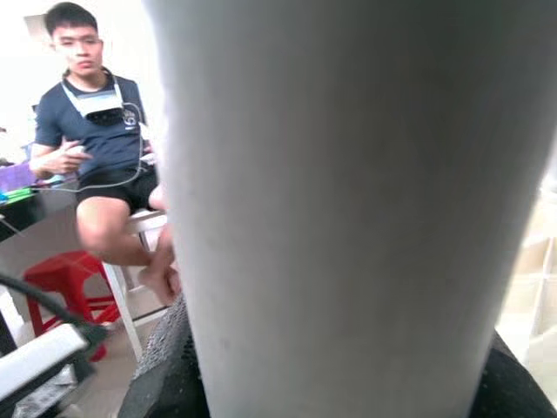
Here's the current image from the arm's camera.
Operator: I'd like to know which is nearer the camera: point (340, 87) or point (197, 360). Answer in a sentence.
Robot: Measured from the camera, the closer of point (340, 87) and point (197, 360) is point (340, 87).
